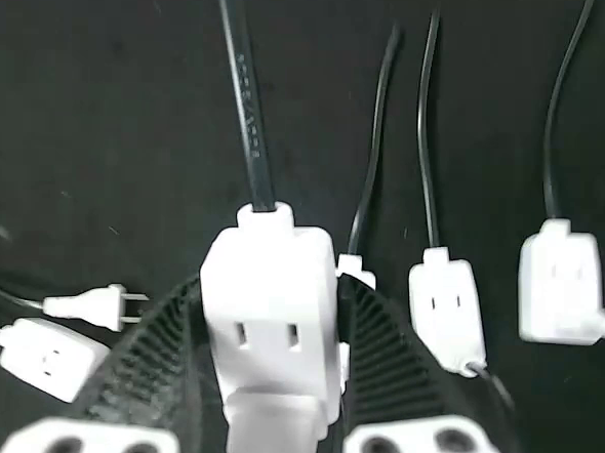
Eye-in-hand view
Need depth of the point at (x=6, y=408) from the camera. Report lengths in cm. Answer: 26 cm.
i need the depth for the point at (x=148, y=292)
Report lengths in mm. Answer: 256 mm.
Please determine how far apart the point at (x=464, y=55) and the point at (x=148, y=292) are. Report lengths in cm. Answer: 21 cm.
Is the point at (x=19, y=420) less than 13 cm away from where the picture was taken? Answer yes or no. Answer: No.
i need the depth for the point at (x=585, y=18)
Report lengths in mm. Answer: 238 mm.
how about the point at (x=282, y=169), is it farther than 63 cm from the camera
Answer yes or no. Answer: No.
